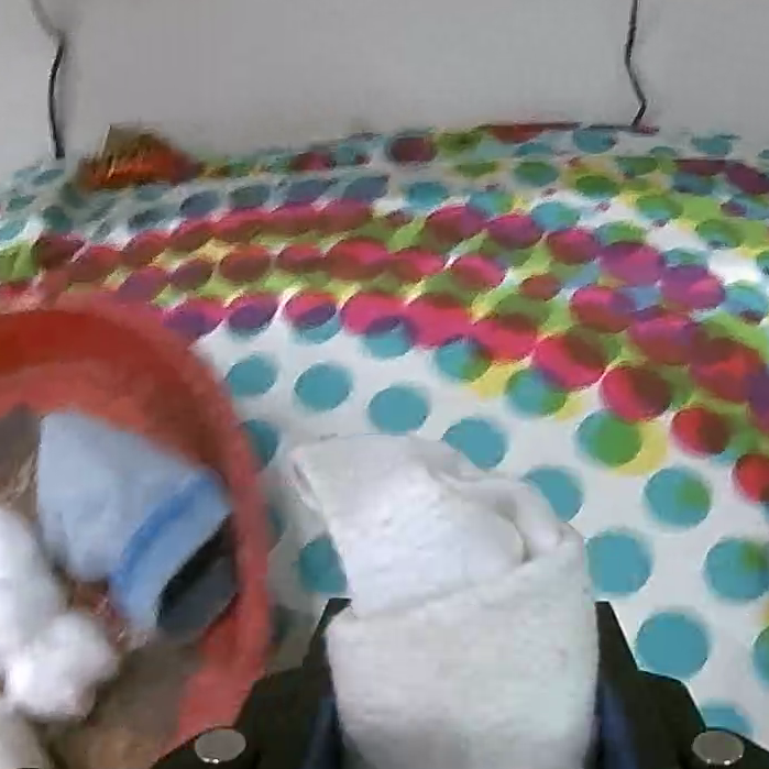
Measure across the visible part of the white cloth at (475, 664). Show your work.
Physical size ≈ 3.7 cm
Opposite edges: (333, 678), (597, 653)
Size in the image = √((597 − 333)² + (678 − 653)²) = 265 px
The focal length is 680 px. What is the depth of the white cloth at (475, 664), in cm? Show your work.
Distance from the camera = focal length × physical size ÷ size in the image = 680 × 3.7 ÷ 265 = 9.5 cm
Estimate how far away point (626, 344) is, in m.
0.268
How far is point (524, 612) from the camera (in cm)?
9.0
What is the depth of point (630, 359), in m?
0.264
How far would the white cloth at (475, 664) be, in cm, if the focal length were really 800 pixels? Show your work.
Distance from the camera = focal length × physical size ÷ size in the image = 800 × 3.7 ÷ 265 = 11.2 cm
